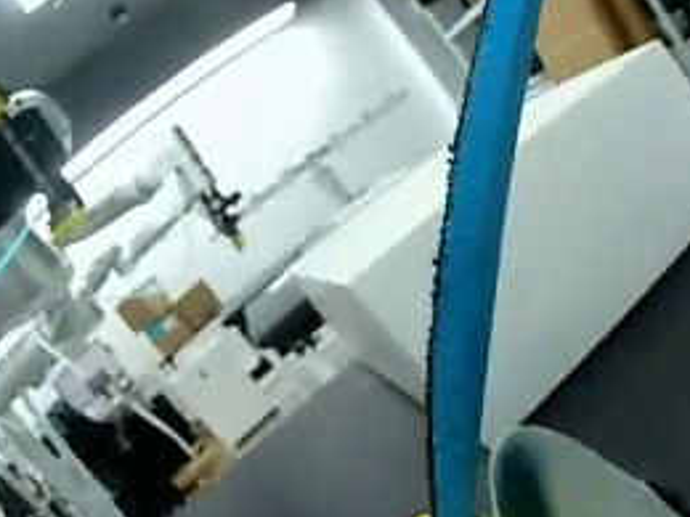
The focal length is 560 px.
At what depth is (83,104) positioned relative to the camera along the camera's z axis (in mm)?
4533

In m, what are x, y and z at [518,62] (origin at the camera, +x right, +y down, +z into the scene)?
(0.024, -0.030, 0.077)

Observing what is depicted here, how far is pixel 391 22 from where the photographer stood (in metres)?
4.84

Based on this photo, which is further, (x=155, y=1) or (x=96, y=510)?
(x=155, y=1)

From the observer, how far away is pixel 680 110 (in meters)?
0.36

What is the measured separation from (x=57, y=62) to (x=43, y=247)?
457.2cm

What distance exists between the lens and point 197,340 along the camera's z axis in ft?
13.54

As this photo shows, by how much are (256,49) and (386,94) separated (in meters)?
1.23

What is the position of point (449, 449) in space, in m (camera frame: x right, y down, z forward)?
(0.016, 0.031, 0.086)

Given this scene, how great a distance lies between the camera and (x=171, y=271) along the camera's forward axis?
4448 millimetres

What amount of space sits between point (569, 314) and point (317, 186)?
4.11 meters

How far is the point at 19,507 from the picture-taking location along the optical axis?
1825 mm

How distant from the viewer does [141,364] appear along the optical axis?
439.0 cm

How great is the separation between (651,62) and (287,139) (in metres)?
4.56

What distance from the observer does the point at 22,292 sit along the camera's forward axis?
0.57m

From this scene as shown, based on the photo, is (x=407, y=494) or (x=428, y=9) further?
(x=428, y=9)

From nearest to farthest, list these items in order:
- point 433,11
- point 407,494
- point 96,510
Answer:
point 407,494 → point 96,510 → point 433,11

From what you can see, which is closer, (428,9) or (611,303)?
(611,303)

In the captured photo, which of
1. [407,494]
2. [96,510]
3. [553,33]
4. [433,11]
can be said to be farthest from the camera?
[433,11]

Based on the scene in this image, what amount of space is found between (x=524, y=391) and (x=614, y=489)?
22.1cm

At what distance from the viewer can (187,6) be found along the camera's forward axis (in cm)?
460.0

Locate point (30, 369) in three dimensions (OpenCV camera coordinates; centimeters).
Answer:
(-107.2, 33.0, 165.2)

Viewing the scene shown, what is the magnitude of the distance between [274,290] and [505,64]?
7.282ft
